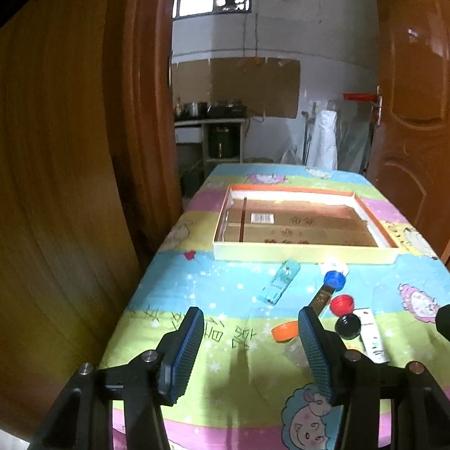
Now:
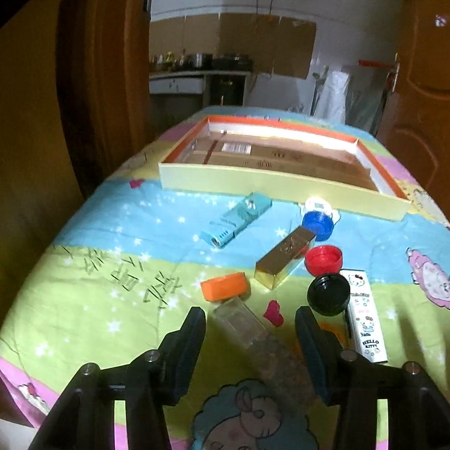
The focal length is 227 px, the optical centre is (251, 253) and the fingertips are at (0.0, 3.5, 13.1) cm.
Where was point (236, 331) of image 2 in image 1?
[299, 357]
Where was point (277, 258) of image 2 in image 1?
[315, 308]
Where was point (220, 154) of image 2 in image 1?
[251, 225]
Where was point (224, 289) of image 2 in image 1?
[288, 333]
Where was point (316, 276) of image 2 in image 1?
[339, 316]
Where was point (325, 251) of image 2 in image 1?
[342, 299]
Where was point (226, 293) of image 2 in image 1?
[290, 335]
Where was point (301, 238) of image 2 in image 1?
[326, 293]
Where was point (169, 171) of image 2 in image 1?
[221, 248]
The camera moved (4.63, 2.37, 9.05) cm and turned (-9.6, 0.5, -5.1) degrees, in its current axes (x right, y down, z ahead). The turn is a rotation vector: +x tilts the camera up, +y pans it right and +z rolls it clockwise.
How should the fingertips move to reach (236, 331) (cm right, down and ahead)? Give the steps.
Same point in image 1: (299, 357)
Lens distortion: too large to triangulate
Estimated depth ≈ 12.3 cm
Right of the camera ≈ -0.9 cm
Down from the camera ≈ 4.5 cm
Offset = (right, down, depth) − fingertips = (-0.9, 4.5, 12.3) − (0.0, 3.5, 13.1) = (-0.9, 1.0, -0.8) cm
Between the fingers? yes
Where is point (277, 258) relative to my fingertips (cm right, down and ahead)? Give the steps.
Same point in image 1: (315, 308)
Lens distortion: too large to triangulate
Estimated depth ≈ 16.4 cm
Right of the camera = (x − centre x) × depth / focal length = (277 − 251) × 16.4 / 227 = 1.9 cm
Down from the camera = (y − centre y) × depth / focal length = (258 − 253) × 16.4 / 227 = 0.4 cm
Offset = (right, down, depth) − fingertips = (1.9, 0.4, 16.4) − (0.0, 3.5, 13.1) = (1.9, -3.1, 3.3) cm
Between the fingers? no
